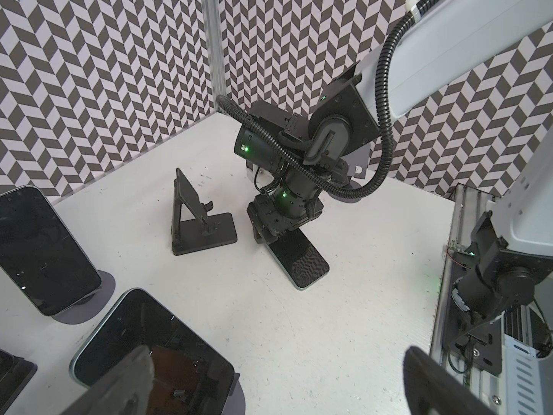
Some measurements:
How much reach is still needed along the approach axis to get level with the round grey stand at <78, 313>?
(A) 5.1 centimetres (B) 10.4 centimetres (C) 21.4 centimetres

C

How much reach is still needed along the approach axis to get level with the black folding phone stand at <207, 232>?
(A) 31.8 centimetres (B) 69.1 centimetres

A

You're trying to reach the black folding phone stand at <207, 232>. Move left or right?
(A) right (B) left

B

How big is the sideways gap from the hand to the round grey stand at <78, 313>, and which way?
(A) right by 28.0 centimetres (B) left by 28.0 centimetres

B

